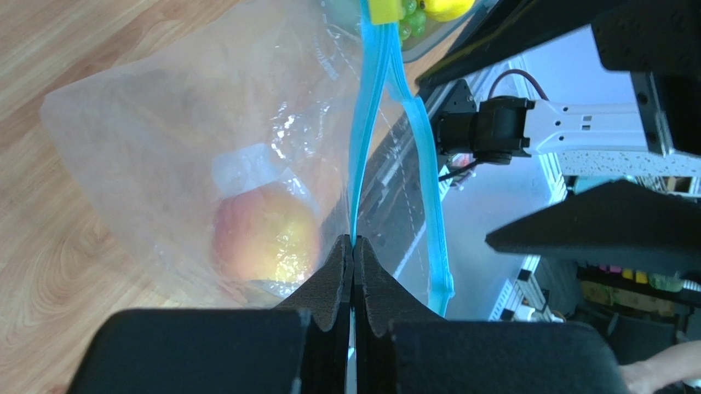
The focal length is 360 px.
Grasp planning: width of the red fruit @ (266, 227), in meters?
Somewhere near 0.108 m.

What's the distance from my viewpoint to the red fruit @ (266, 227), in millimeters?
Maybe 369 mm.

